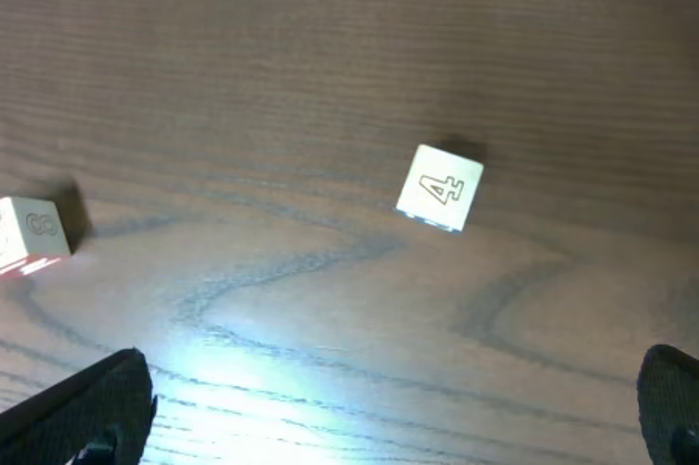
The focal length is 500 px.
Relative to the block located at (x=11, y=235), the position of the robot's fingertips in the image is lower.
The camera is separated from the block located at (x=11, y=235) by 0.230 m.
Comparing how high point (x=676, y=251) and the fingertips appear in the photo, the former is higher.
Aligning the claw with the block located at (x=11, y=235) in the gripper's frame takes 0.174 m left and 0.038 m down.
